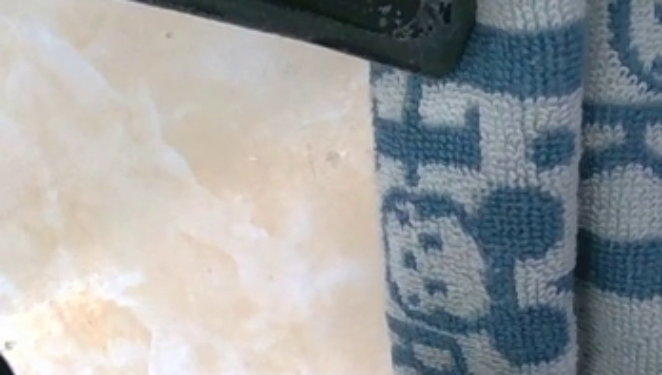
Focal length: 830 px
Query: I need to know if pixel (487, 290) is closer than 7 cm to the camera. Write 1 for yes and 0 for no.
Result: 0
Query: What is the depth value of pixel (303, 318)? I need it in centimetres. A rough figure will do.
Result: Pixel (303, 318) is at a depth of 18 cm.
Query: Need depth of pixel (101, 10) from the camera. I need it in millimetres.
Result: The camera sees pixel (101, 10) at a depth of 178 mm.
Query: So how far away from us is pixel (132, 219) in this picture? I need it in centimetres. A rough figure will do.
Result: Pixel (132, 219) appears at a camera distance of 19 cm.
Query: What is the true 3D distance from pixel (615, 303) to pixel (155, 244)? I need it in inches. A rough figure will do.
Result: Measured in 3D, the distance from pixel (615, 303) to pixel (155, 244) is 4 in.
